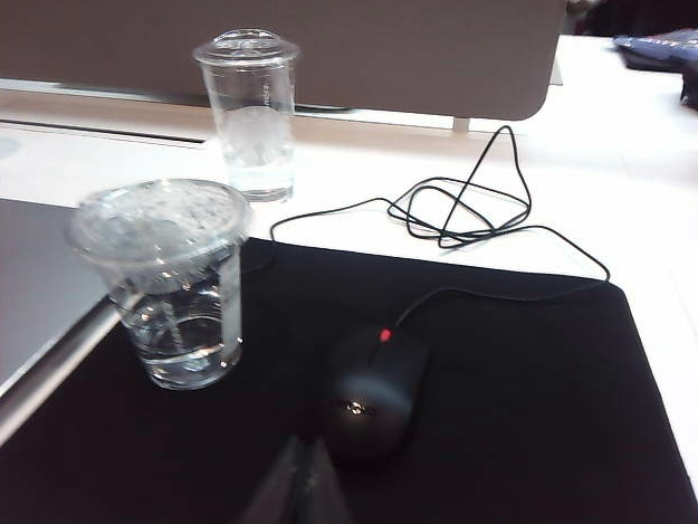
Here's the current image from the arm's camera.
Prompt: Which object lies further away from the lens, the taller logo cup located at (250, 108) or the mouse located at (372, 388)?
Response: taller logo cup

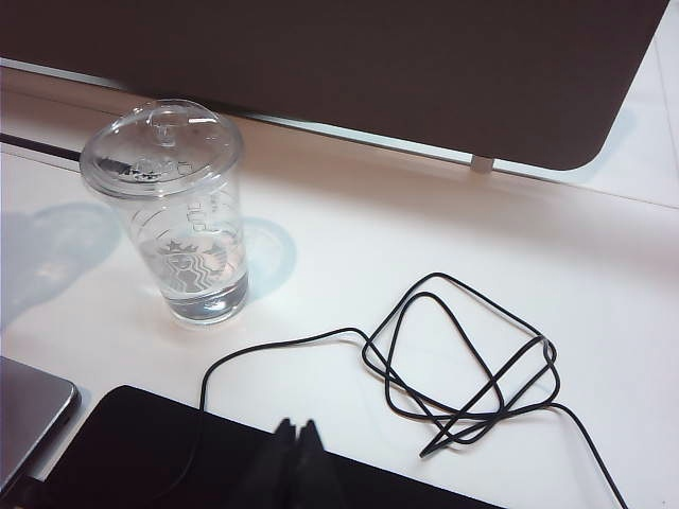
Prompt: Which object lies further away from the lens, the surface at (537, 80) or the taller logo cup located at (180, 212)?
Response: surface at (537, 80)

